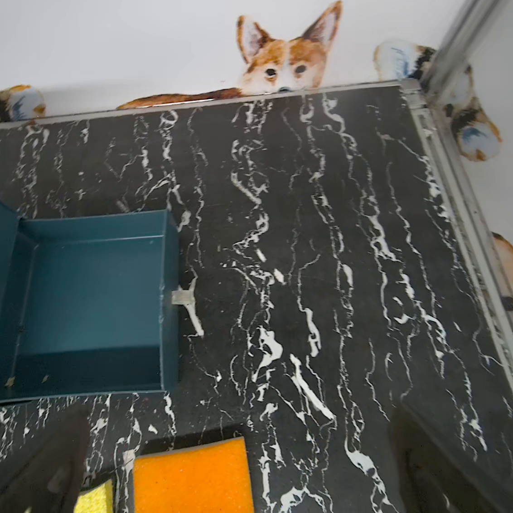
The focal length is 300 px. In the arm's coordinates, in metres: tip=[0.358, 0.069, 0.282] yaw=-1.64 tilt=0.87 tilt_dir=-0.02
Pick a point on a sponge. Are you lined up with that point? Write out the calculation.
Sponge: at (197, 480)
Going straight down, the gripper lands at: (255, 396)
Gap right in the image ≈ -0.057 m
Gap up in the image ≈ -0.070 m
Image right, in the arm's axes = (cos(yaw), sin(yaw)) = (cos(-1.64), sin(-1.64)) = (-0.069, -0.998)
Image up, in the arm's axes = (-sin(yaw), cos(yaw)) = (0.998, -0.069)
Move = gap right · image right + gap up · image up = -0.057 · (-0.069, -0.998) + (-0.070) · (0.998, -0.069) = (-0.066, 0.062) m
Goal = tip + move = (0.358, 0.069) + (-0.066, 0.062) = (0.292, 0.131) m
Distance to move = √((-0.066)² + 0.062²) = 0.091 m
Lined up (within 0.02 m)? 0.091 ≥ 0.02, so no
